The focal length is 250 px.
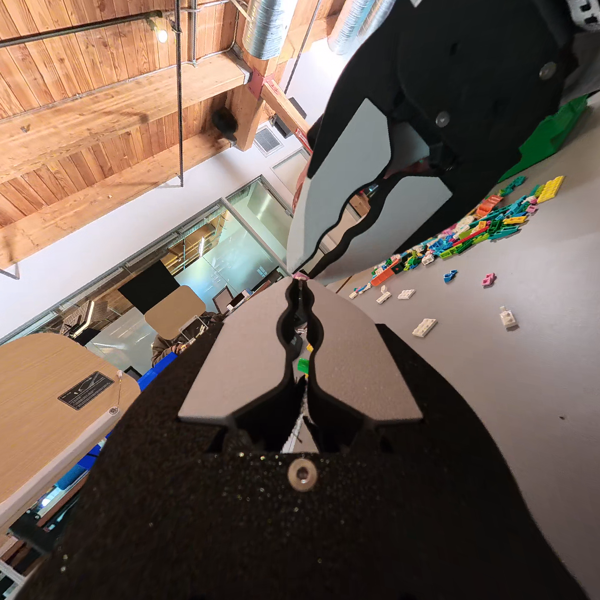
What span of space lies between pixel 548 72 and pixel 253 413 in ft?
0.565

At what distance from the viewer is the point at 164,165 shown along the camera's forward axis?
3913 mm

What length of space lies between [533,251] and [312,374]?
294mm

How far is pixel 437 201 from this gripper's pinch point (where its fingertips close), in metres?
0.083

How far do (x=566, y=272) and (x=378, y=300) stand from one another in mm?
239

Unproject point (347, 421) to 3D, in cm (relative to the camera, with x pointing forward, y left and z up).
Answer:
(6.7, -1.3, -3.2)

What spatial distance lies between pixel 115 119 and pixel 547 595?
3.739m

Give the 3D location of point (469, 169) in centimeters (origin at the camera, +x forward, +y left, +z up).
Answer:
(12.3, -8.3, 6.4)

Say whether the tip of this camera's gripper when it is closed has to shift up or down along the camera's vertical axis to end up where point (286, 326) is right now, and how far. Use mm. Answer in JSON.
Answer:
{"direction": "down", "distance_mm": 20}

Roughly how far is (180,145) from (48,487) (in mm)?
3879

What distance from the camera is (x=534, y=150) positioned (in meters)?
0.401

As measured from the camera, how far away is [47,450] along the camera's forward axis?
13.97 inches

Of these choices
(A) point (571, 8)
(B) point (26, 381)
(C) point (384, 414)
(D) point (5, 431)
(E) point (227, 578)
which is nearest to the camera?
(E) point (227, 578)

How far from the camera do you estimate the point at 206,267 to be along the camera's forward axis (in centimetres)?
403.0

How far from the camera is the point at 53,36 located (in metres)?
1.989

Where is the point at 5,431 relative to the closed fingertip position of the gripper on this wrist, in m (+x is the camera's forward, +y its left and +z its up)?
(0.205, 0.409, -0.192)

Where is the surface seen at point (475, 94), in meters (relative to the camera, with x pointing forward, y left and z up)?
(0.107, -0.074, 0.087)

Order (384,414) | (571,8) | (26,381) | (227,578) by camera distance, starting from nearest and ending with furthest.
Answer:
(227,578) → (384,414) → (571,8) → (26,381)

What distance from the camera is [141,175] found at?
3746 millimetres

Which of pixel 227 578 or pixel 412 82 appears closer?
pixel 227 578

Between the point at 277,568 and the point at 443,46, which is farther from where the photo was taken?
the point at 443,46

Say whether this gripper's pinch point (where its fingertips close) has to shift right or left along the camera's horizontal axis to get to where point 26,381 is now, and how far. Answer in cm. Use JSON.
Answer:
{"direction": "left", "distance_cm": 44.0}

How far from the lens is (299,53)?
146.85 inches

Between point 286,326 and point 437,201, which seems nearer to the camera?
point 286,326

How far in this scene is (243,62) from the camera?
132.26 inches

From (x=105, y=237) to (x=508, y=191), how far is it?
439.2 centimetres

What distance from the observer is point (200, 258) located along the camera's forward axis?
402.9 cm
